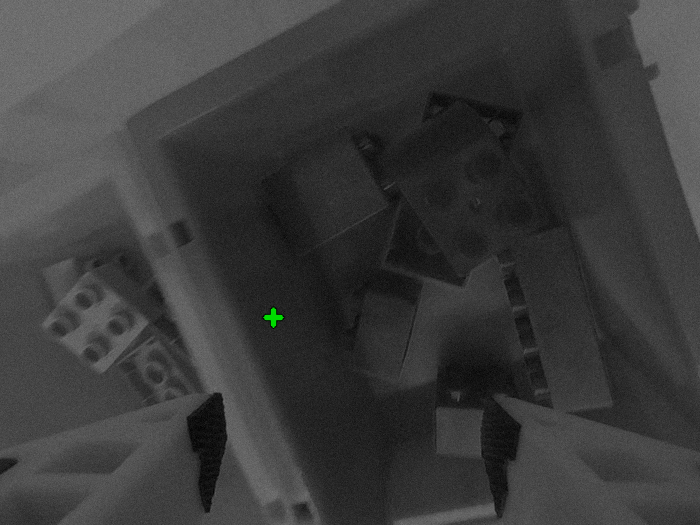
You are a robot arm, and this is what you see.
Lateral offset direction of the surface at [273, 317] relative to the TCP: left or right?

left

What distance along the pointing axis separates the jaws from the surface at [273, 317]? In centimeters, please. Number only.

4.7

